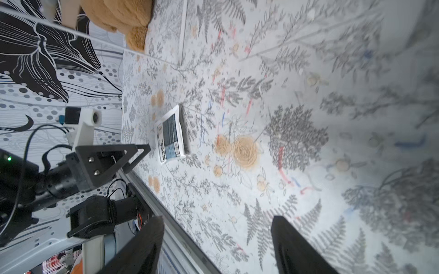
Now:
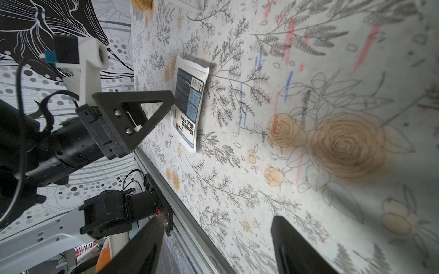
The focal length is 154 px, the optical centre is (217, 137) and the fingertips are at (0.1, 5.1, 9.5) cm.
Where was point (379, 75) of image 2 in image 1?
[252, 119]
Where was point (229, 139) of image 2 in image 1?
[194, 149]
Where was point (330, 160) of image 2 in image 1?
[240, 158]
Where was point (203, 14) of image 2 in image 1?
[180, 67]
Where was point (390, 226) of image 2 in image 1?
[259, 188]
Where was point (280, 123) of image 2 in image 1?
[220, 139]
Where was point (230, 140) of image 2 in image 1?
[195, 150]
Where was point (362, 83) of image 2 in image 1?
[248, 122]
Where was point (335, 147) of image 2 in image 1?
[241, 152]
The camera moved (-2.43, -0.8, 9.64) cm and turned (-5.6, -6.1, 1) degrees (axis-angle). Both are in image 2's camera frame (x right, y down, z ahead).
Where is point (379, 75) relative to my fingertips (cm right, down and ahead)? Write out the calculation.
Same point in image 1: (252, 119)
Lens distortion: small
Without the rotation = (252, 119) rotated by (5.6, 6.1, -1) degrees = (270, 102)
Parallax in x = 270 - 379 = -109 px
Pixels from centre = 270 - 217 = 53 px
Depth = (focal length · move right - pixels from centre · move ahead) / parallax = (154 · (-2.43) - 53 · 9.64) / (-109) = (-374.22 - 510.92) / (-109) = -885.14 / (-109) = 8.1 cm
Right of the camera ≈ 8.6 cm
Down from the camera ≈ -3.1 cm
From the fingertips = (right, down, depth) - fingertips = (8.6, -3.1, 8.1) - (0.1, 5.1, 9.5) = (8.5, -8.2, -1.4) cm
Is that point where the fingertips would close? no
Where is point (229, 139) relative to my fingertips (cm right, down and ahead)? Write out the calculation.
Same point in image 1: (194, 149)
Lens distortion: small
Without the rotation = (194, 149) rotated by (5.6, 6.1, -1) degrees = (211, 134)
Parallax in x = 211 - 229 = -18 px
Pixels from centre = 211 - 217 = -6 px
Depth = (focal length · move right - pixels from centre · move ahead) / parallax = (154 · (-2.43) - (-6) · 9.64) / (-18) = (-374.22 - (-57.84)) / (-18) = -316.38 / (-18) = 17.6 cm
Right of the camera = (x - centre x) · depth / focal length = (229 - 217) · 17.6 / 154 = 1.4 cm
Down from the camera = (y - centre y) · depth / focal length = (139 - 137) · 17.6 / 154 = 0.2 cm
From the fingertips = (right, down, depth) - fingertips = (1.4, 0.2, 17.6) - (0.1, 5.1, 9.5) = (1.3, -4.9, 8.1) cm
Is that point where the fingertips would close? no
